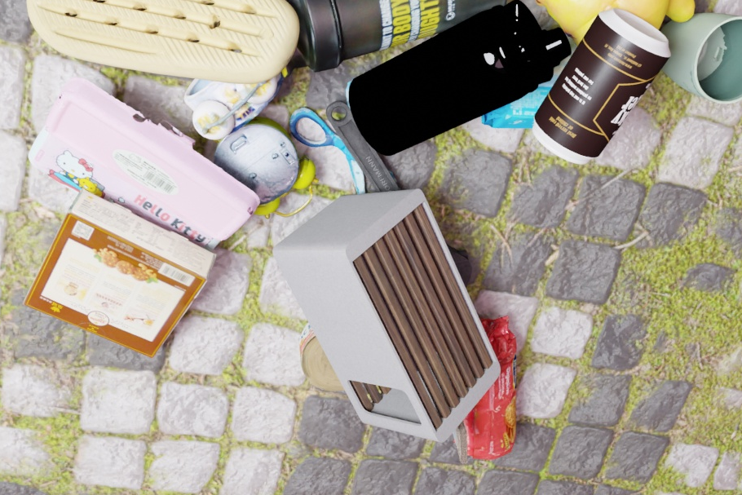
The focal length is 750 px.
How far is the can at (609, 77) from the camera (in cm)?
67.2
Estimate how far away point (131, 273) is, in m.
0.734
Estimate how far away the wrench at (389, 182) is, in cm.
80.8
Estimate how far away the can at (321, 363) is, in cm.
84.8
